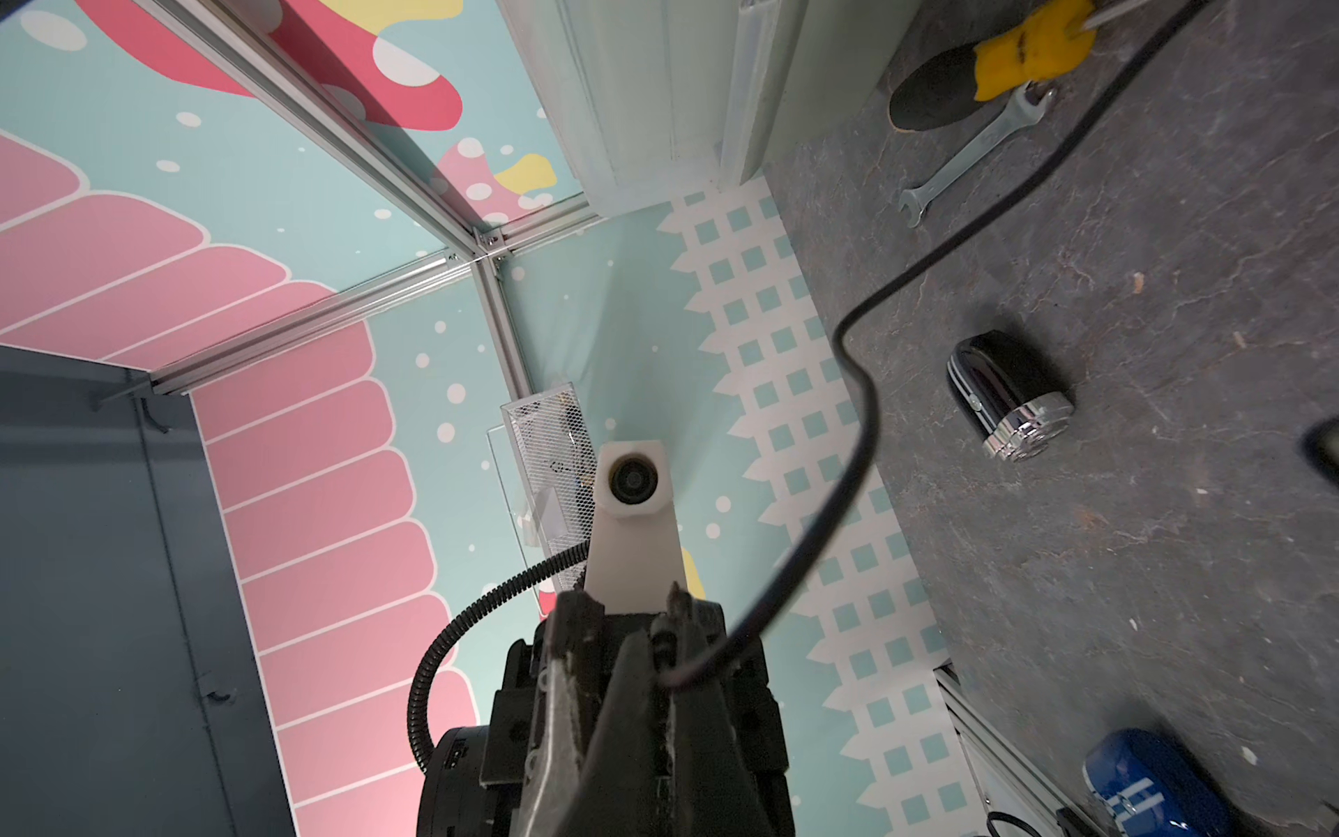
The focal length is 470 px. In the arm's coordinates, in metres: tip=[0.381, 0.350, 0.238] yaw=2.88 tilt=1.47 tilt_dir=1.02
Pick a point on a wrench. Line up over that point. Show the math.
Wrench: at (972, 156)
Going straight down, the gripper lands: right of the picture
Error right in the picture ≈ -0.086 m
Error up in the picture ≈ -0.195 m
Picture right, in the arm's axes = (cos(yaw), sin(yaw)) = (cos(2.88), sin(2.88)) = (-0.966, 0.259)
Picture up, in the arm's axes = (-sin(yaw), cos(yaw)) = (-0.259, -0.966)
Move = error right × picture right + error up × picture up = -0.086 × (-0.966, 0.259) + (-0.195) × (-0.259, -0.966) = (0.134, 0.166) m
Goal = tip + move = (0.381, 0.350) + (0.134, 0.166) = (0.515, 0.516) m
Length of the move = √(0.134² + 0.166²) = 0.213 m
Lined up already (within 0.02 m)? 0.213 ≥ 0.02, so no
